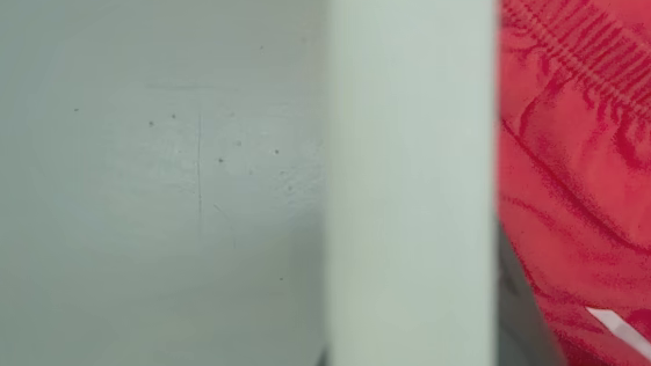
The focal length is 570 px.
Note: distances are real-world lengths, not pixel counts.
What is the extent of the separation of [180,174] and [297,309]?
0.061m

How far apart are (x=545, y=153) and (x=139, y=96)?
0.132 m

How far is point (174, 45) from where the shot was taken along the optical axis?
0.645ft

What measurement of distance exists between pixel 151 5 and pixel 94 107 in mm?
38

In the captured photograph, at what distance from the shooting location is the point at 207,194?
0.663ft

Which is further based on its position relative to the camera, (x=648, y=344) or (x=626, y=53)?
(x=648, y=344)

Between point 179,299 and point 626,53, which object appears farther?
point 179,299

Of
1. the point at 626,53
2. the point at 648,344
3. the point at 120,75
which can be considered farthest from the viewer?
the point at 120,75

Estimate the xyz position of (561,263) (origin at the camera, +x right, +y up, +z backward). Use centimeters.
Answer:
(6.4, -2.2, -14.7)

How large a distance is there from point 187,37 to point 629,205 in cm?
14.6

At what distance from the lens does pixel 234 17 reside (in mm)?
195

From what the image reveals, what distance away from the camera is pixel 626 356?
0.493 ft

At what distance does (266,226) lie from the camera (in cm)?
20.3

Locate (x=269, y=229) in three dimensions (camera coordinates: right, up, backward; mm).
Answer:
(-18, -16, -203)

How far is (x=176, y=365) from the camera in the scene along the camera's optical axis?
210 millimetres

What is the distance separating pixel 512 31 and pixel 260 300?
5.04 inches

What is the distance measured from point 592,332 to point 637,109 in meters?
0.070

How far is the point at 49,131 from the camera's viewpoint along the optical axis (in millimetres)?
201

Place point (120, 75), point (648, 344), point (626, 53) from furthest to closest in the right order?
point (120, 75) → point (648, 344) → point (626, 53)

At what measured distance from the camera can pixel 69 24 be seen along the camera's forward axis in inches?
7.73

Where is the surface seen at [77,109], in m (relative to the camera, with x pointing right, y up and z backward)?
(-0.078, 0.024, -0.200)

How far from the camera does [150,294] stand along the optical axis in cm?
20.7
